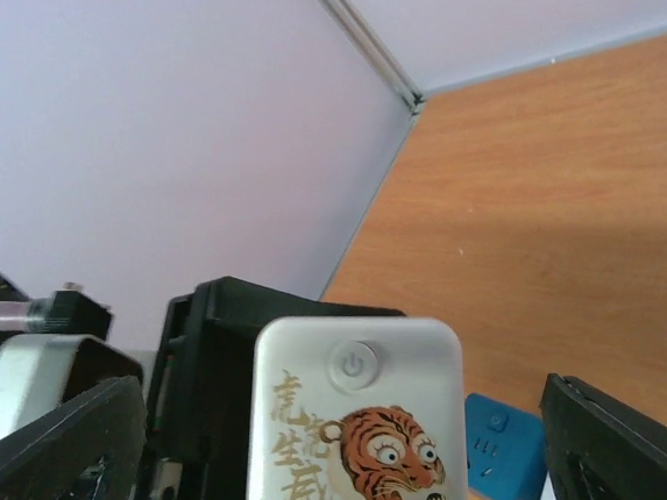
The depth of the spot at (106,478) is 8.4 centimetres.
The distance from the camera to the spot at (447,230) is 57.6 centimetres.
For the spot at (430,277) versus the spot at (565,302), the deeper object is the spot at (430,277).
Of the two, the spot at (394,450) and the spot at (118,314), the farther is the spot at (118,314).
